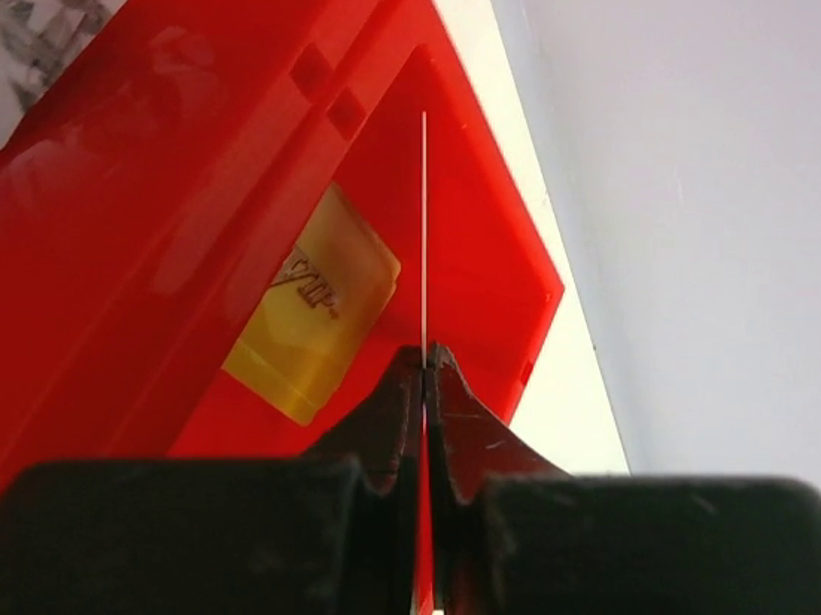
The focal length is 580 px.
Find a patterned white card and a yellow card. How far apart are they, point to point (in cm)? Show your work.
Patterned white card: pixel (21, 17), depth ~ 11.1 cm
Yellow card: pixel (310, 306), depth ~ 18.3 cm
Offset in the image plane ~ 7.2 cm
Depth offset = 18.3 - 11.1 = 7.2 cm
Straight-line distance = sqrt(offset in the image plane**2 + depth offset**2) = sqrt(7.2**2 + 7.2**2) = 10.2 cm
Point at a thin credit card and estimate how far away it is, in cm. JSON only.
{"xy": [425, 224], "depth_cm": 17.6}
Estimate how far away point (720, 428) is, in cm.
48.9
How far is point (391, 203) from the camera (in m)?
0.18
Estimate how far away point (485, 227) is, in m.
0.17
